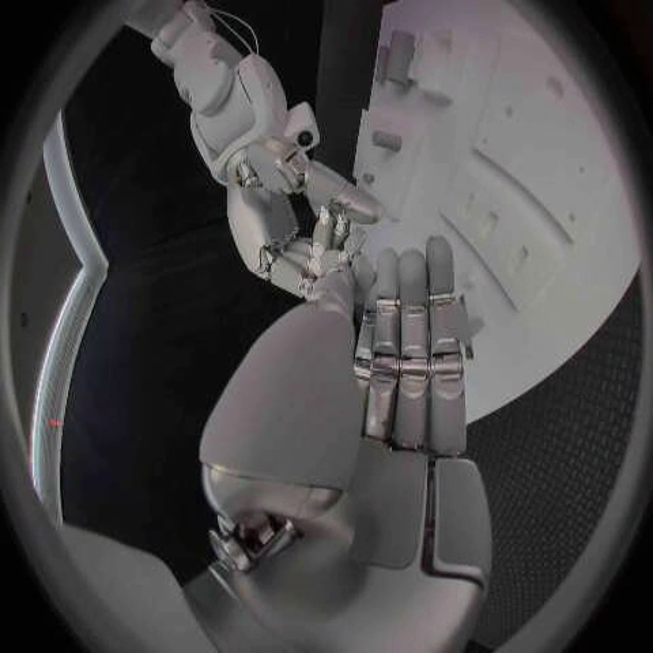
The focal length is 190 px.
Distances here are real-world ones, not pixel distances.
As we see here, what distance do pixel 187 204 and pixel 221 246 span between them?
0.469m

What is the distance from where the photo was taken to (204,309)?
84.7cm

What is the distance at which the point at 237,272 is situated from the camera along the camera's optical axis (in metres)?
0.990

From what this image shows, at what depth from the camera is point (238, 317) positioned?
84.1 cm

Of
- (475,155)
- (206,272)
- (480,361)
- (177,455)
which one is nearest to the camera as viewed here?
(475,155)

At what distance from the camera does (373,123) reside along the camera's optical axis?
9.05 inches

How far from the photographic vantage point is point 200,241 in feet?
3.726

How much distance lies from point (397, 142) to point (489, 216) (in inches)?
5.60

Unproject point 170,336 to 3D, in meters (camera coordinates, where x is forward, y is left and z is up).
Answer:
(0.745, 0.802, -0.039)

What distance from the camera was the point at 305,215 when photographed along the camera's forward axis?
1.298 meters

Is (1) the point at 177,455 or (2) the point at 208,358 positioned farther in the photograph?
(2) the point at 208,358

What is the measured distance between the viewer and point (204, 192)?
107.0 centimetres

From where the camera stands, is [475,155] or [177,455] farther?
[177,455]

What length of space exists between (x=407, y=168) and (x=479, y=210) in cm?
10.9

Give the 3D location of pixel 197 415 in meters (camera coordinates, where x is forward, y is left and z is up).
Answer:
(0.595, 0.515, -0.277)

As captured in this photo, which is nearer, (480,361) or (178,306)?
(480,361)

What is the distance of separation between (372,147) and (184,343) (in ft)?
3.130

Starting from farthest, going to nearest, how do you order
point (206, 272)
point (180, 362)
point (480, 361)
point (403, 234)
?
point (206, 272)
point (180, 362)
point (403, 234)
point (480, 361)

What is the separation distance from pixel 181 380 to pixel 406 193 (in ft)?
3.030

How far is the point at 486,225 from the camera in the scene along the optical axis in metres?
0.128

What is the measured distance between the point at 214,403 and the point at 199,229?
1207 mm

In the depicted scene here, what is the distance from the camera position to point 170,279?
3.071 feet

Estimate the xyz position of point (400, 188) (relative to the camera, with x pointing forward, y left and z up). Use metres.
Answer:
(0.220, -0.096, 0.152)
